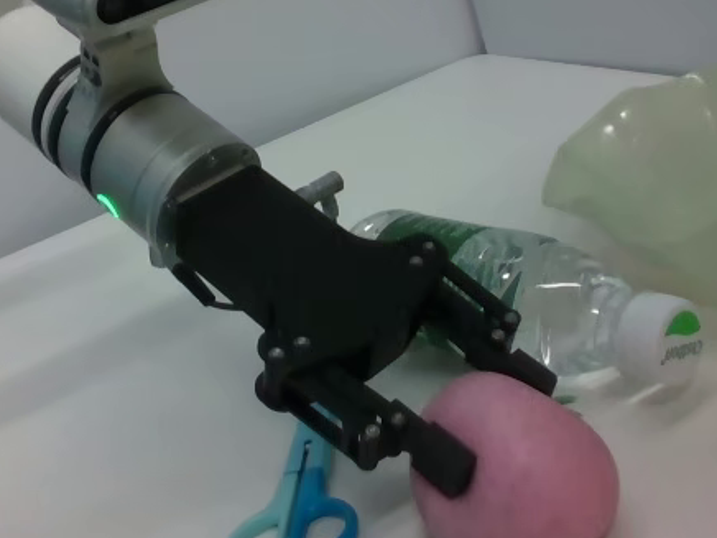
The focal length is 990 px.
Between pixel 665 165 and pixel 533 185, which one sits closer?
pixel 665 165

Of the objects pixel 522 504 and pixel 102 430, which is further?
pixel 102 430

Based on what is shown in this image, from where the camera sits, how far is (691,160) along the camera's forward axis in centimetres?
52.4

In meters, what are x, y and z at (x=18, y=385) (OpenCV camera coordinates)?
(-0.196, 0.067, 0.573)

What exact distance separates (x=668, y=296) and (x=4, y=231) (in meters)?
0.617

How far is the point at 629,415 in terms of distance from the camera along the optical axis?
0.389 m

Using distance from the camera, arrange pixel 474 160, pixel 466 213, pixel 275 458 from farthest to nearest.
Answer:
pixel 474 160 → pixel 466 213 → pixel 275 458

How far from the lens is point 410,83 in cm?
91.9

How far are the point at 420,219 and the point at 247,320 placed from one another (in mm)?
142

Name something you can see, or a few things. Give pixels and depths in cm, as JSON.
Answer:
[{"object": "peach", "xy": [518, 476], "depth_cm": 31.1}]

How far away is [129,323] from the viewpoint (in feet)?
1.989

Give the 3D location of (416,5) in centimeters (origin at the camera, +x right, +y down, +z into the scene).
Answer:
(5.4, -24.2, 91.0)

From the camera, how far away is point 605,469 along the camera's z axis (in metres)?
0.323

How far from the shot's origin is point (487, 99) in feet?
2.637

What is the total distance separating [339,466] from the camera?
0.412 meters

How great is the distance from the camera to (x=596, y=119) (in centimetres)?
52.6

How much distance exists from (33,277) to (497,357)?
1.560ft

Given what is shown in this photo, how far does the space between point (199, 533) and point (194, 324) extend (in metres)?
0.194
